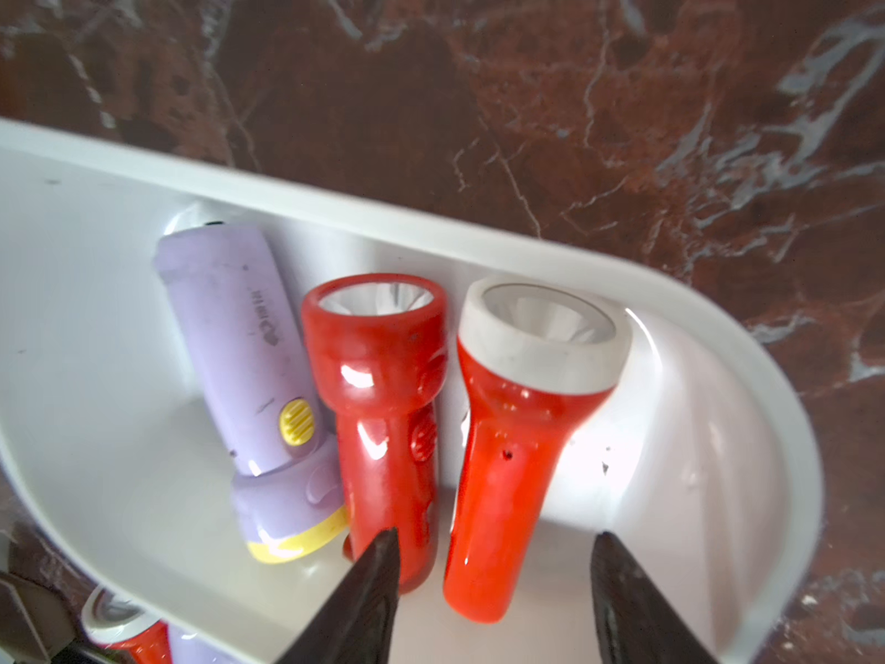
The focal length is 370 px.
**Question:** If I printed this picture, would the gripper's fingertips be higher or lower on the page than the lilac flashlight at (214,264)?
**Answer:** The gripper's fingertips are lower in the picture.

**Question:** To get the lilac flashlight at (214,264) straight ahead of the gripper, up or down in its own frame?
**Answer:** In the gripper's own frame, pointing straight at the lilac flashlight at (214,264) requires the gripper to move up.

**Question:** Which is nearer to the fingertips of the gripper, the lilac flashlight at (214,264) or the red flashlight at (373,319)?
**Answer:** It would be the red flashlight.

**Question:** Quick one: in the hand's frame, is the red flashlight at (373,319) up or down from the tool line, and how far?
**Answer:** The gripper's vertical error to the red flashlight at (373,319), expressed in its own frame, is 43 millimeters up.

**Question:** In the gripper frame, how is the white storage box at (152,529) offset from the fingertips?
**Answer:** It's 155 millimeters left, 62 millimeters down and 51 millimeters forward in the gripper's frame.

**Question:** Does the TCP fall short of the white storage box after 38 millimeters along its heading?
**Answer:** Yes.

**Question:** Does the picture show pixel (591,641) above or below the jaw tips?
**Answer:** In the picture, pixel (591,641) is below the jaw tips.

